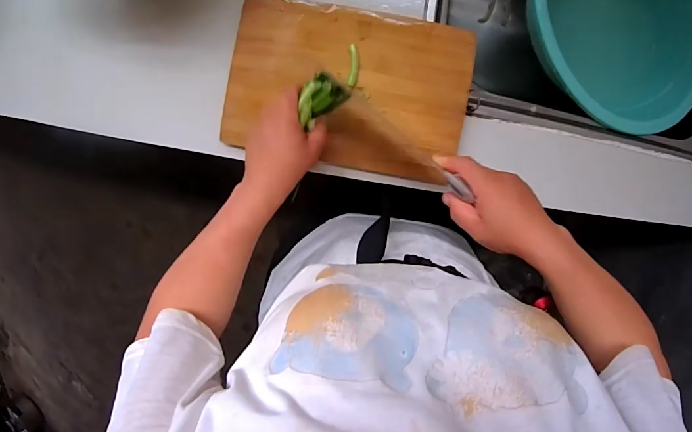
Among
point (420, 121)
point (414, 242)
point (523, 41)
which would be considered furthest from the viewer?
point (523, 41)

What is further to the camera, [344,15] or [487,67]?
[487,67]

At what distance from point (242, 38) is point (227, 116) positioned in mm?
103

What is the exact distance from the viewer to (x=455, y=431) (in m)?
0.204

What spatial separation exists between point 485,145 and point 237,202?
1.034ft

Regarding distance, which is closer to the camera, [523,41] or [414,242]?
[414,242]

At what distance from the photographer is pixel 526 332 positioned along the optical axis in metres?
0.270

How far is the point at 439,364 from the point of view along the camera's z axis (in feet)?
0.838

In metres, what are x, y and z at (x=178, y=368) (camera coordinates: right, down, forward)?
(-0.131, 0.124, 0.283)

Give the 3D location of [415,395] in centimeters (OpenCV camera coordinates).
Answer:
(4.2, 11.2, 22.9)

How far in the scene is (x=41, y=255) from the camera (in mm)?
1374

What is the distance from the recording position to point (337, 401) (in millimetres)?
223

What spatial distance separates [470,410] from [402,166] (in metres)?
0.345

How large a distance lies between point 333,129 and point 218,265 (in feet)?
0.747

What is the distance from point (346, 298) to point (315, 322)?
33mm

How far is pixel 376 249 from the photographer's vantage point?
1.312 feet

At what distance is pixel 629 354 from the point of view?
0.907ft

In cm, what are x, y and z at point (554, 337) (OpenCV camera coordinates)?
(15.6, 9.8, 26.8)

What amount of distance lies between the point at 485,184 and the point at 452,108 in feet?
0.489

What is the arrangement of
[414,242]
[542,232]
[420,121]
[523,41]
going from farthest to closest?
1. [523,41]
2. [420,121]
3. [414,242]
4. [542,232]

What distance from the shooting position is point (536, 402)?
8.62 inches

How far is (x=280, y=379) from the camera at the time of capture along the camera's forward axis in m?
0.242
